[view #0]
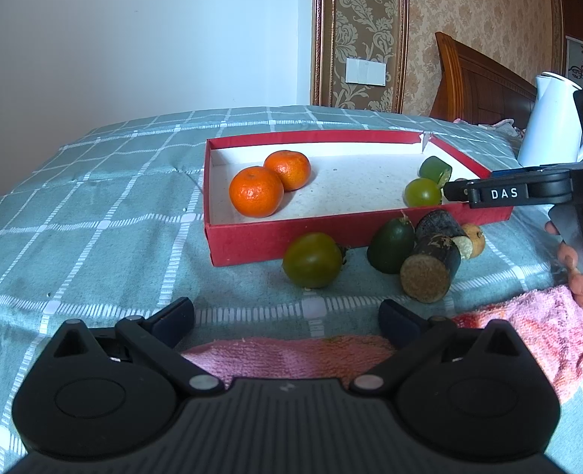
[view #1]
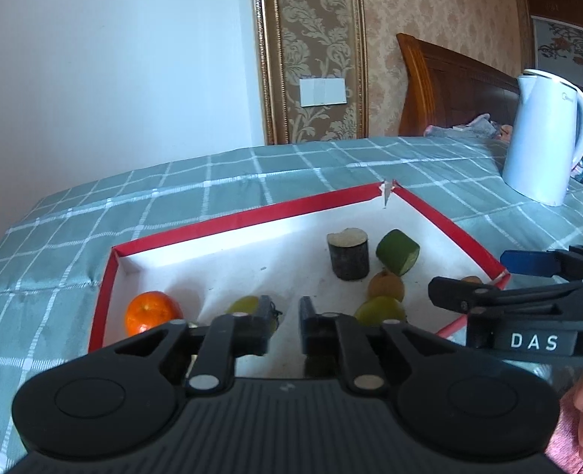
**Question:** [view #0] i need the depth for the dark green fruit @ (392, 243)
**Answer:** Close to 17.4 cm.

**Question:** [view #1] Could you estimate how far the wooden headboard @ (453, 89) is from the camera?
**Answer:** That's 103.2 cm.

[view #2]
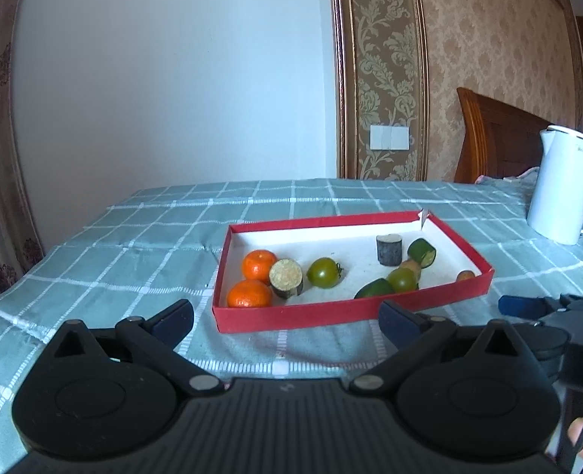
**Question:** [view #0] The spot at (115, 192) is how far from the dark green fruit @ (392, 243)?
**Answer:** ~28.8 cm

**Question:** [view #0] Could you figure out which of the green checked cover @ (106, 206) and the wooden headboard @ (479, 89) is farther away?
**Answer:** The more distant is the wooden headboard.

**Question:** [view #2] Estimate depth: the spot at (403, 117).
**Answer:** Estimated at 92.9 cm.

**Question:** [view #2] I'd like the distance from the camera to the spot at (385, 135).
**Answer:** Roughly 93.8 cm.

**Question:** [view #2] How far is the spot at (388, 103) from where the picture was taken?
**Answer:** It's 89.3 cm away.

